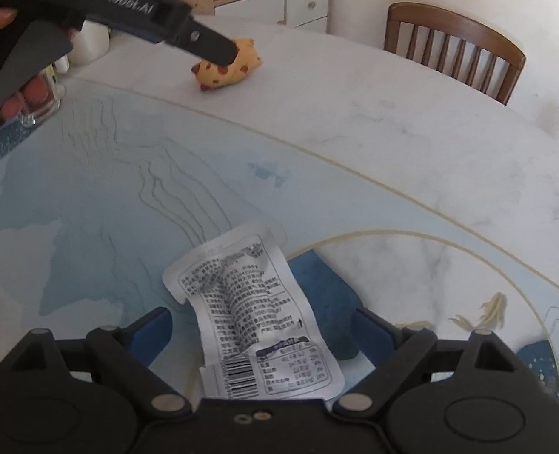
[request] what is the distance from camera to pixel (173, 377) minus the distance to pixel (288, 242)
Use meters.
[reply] -0.057 m
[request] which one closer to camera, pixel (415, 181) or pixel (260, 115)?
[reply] pixel (415, 181)
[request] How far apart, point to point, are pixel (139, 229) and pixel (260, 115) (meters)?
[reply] 0.160 m
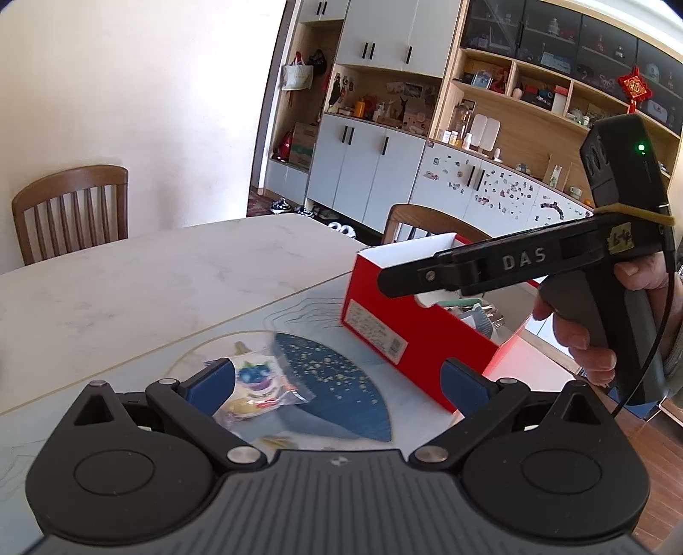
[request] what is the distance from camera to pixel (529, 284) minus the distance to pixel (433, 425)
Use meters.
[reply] 0.161 m
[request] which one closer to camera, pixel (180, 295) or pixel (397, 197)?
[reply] pixel (180, 295)
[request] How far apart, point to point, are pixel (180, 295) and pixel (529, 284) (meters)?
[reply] 0.558 m
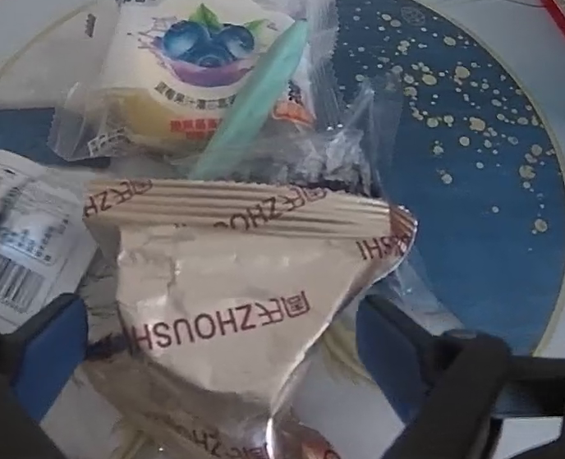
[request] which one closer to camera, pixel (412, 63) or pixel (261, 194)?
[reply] pixel (261, 194)
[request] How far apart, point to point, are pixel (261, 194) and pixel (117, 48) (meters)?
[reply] 0.082 m
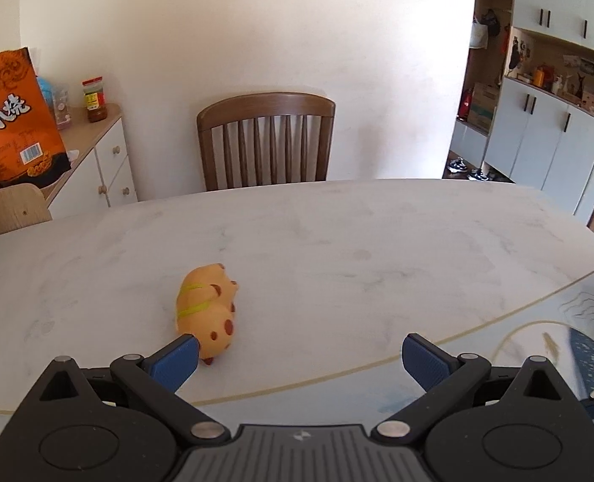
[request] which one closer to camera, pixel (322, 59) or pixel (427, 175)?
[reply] pixel (322, 59)
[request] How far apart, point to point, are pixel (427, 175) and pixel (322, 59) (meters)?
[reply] 0.709 m
